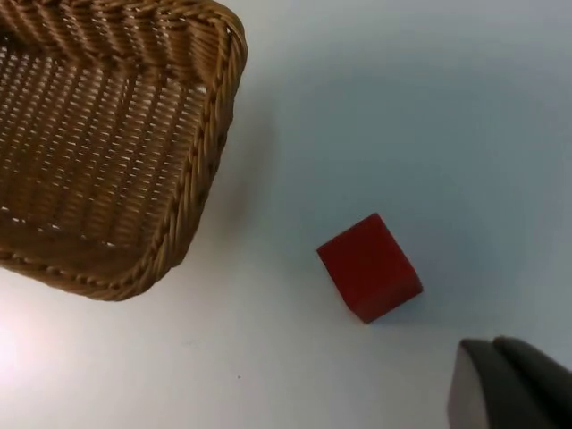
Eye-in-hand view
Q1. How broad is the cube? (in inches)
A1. 1.9 inches

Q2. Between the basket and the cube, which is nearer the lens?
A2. the cube

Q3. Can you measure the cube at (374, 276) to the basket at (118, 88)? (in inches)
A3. 12.2 inches

